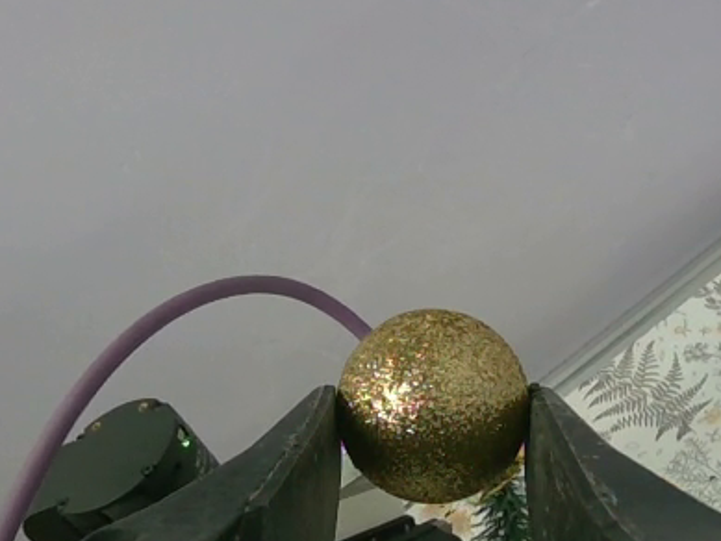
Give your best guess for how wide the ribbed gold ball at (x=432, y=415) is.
0.036 metres, roughly.
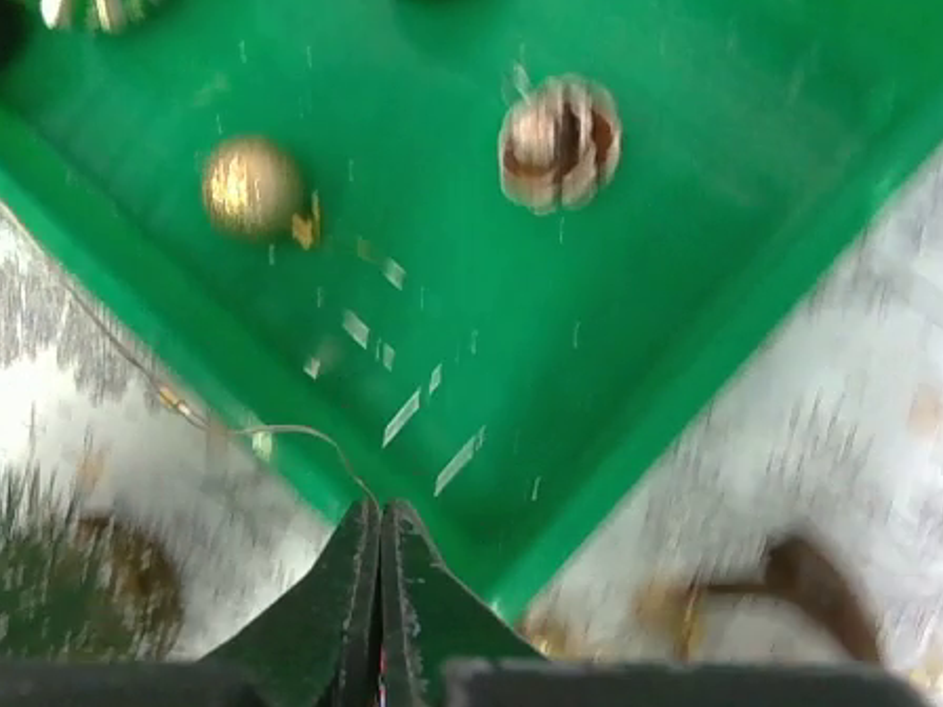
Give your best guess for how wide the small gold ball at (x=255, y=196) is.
0.037 metres, roughly.
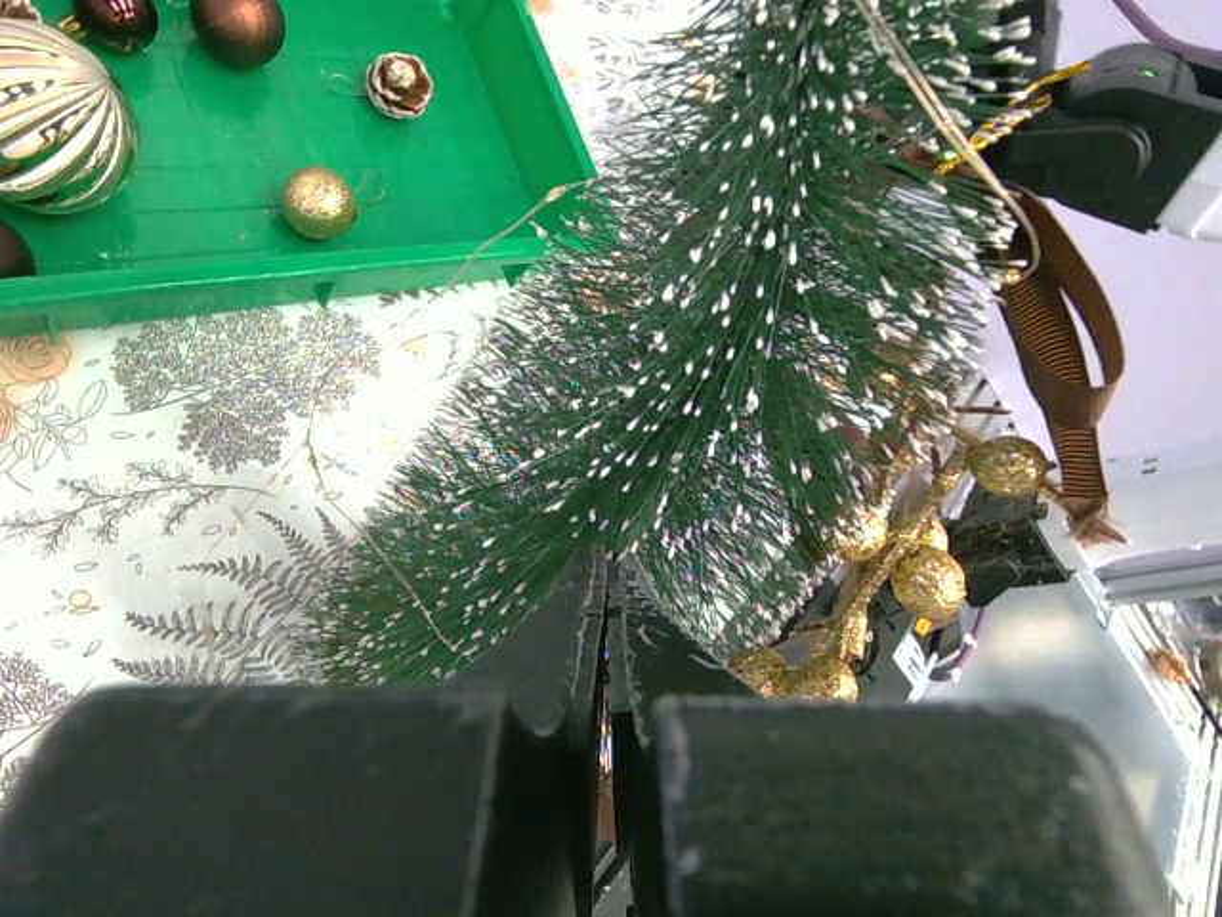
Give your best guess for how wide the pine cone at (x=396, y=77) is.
0.039 metres, roughly.
